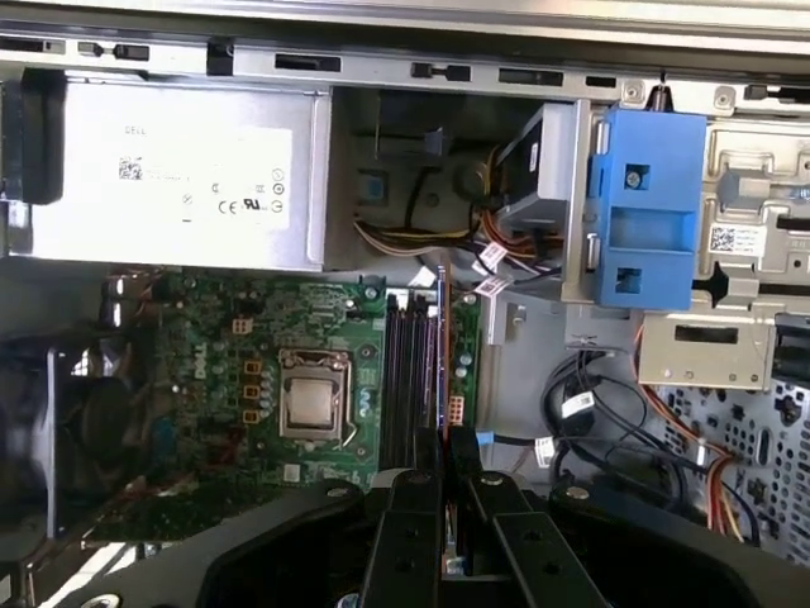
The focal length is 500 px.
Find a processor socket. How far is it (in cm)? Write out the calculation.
Position in the image: (317, 376)
Edge pixels: (315, 350), (315, 440)
Span in pixels = 440 - 350 = 90 px
Actual span ~ 6.7 cm
Distance = focal length * actual span / span in pixels = 500 * 6.7 / 90 = 37.2 cm
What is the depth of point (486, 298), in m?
0.374
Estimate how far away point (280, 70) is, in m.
0.204
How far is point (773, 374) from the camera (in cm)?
26.4
